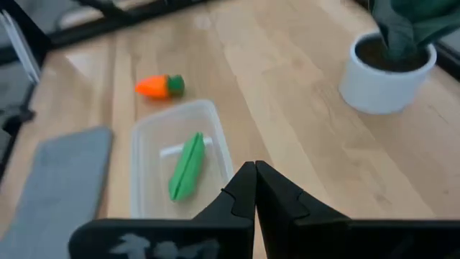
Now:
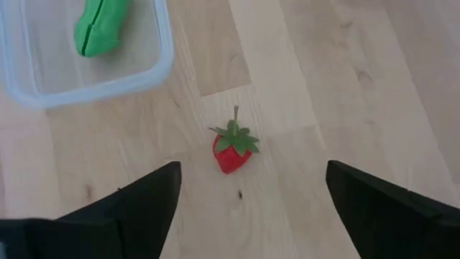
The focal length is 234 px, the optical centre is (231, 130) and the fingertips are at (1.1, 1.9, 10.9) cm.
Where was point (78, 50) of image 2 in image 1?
[171, 198]
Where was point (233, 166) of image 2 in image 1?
out of view
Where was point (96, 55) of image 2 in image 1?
[178, 200]
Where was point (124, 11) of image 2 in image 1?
[199, 167]
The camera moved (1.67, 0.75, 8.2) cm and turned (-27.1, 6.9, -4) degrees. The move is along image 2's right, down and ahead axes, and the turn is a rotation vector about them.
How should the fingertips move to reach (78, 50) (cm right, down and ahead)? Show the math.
Match in image 1: (171, 198)
Lens distortion: small
Corrected for the turn = (171, 198) rotated by (27.1, -6.9, 4) degrees = (140, 80)
Shift in x = 140 - 78 = 62 px
Pixels from centre = 140 - 231 = -91 px
Depth = (focal length · move right - pixels from centre · move ahead) / shift = (234 · 1.67 - (-91) · 8.2) / 62 = (390.78 - (-746.2)) / 62 = 1136.98 / 62 = 18.3 cm
Right of the camera = (x - centre x) · depth / focal length = (78 - 231) · 18.3 / 234 = -12.0 cm
Down from the camera = (y - centre y) · depth / focal length = (50 - 130) · 18.3 / 234 = -6.3 cm
Offset = (right, down, depth) - fingertips = (-12.0, -6.3, 18.3) - (1.1, 1.9, 10.9) = (-13.1, -8.2, 7.4) cm
Between the fingers? no
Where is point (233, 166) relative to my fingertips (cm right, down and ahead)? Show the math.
Match in image 1: out of view, so can't triangulate
Estimated depth ≈ 18.1 cm
Right of the camera = (x - centre x) · depth / focal length = (233 - 231) · 18.1 / 234 = 0.2 cm
Down from the camera = (y - centre y) · depth / focal length = (166 - 130) · 18.1 / 234 = 2.8 cm
Offset = (right, down, depth) - fingertips = (0.2, 2.8, 18.1) - (1.1, 1.9, 10.9) = (-0.9, 0.9, 7.2) cm
Between the fingers? no
